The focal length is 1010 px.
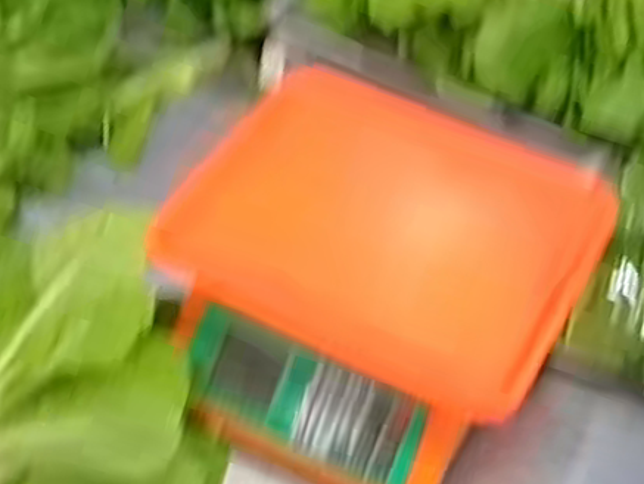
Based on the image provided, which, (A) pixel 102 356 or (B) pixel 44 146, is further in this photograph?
(B) pixel 44 146

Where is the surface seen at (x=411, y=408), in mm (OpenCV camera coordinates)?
(62, 115, 696)

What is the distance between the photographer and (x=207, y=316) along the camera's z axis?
0.756 m

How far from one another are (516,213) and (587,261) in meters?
0.062

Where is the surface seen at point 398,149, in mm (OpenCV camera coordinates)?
(58, -69, 762)

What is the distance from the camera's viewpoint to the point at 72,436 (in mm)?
681

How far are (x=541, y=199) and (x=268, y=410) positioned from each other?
9.83 inches

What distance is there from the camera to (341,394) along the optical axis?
0.720 metres

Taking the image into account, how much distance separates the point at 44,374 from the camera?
0.692m

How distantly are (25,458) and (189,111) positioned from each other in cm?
45.1

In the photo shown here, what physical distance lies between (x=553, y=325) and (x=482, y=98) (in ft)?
0.795

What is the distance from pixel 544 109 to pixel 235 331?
12.27 inches

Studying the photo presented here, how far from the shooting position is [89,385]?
0.686 m

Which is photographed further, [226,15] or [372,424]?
[226,15]

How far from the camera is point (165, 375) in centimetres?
68.3

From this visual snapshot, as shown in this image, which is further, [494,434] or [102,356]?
[494,434]

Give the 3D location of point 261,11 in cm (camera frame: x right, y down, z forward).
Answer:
(-5.5, -21.2, 94.3)

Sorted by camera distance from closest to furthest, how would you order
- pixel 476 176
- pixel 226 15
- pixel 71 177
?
pixel 476 176 < pixel 71 177 < pixel 226 15

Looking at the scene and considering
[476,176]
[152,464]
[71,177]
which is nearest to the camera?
[152,464]

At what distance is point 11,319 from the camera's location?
74.3cm

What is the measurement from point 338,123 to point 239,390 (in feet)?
0.701

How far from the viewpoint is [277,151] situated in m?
0.768

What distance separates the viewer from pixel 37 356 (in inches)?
27.48
